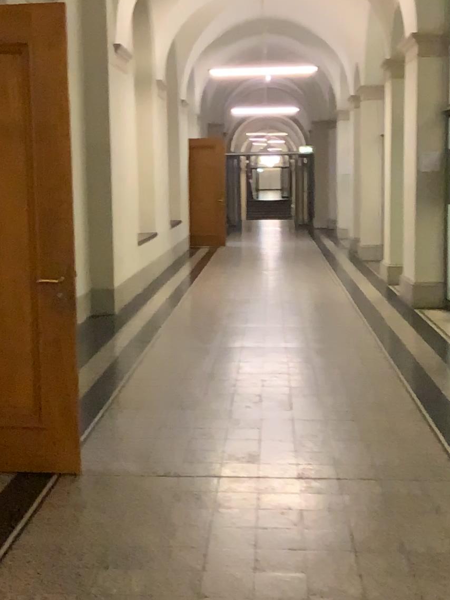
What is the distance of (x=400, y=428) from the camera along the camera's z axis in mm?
4928

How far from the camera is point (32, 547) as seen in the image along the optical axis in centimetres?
349

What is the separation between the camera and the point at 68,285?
14.0ft

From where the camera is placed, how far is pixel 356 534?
11.8 feet

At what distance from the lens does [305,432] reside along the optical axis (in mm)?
4912

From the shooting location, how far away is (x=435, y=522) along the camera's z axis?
3725 mm

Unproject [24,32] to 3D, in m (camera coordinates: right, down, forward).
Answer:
(-0.98, -1.31, 4.04)

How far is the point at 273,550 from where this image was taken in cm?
345

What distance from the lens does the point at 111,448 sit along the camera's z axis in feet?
15.5

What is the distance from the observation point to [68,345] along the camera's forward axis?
427cm
